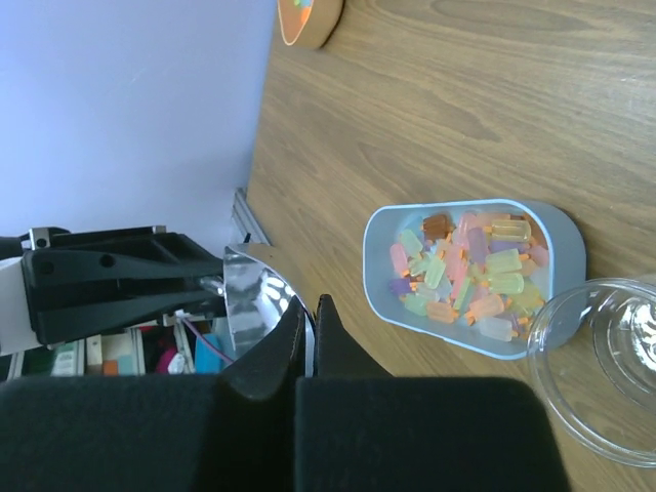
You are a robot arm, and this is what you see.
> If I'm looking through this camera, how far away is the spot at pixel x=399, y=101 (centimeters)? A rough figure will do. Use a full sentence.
The camera is separated from the spot at pixel x=399, y=101 by 40 centimeters.
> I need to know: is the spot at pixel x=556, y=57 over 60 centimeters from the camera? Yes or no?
no
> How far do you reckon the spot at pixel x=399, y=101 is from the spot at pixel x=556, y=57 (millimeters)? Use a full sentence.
The straight-line distance between the spot at pixel x=399, y=101 and the spot at pixel x=556, y=57 is 162 millimeters.
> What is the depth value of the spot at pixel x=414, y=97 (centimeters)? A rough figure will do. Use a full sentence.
The spot at pixel x=414, y=97 has a depth from the camera of 38 centimeters.
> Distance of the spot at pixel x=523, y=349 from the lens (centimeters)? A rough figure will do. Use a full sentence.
The spot at pixel x=523, y=349 has a depth from the camera of 26 centimeters.
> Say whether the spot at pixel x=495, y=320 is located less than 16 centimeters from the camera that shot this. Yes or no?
no
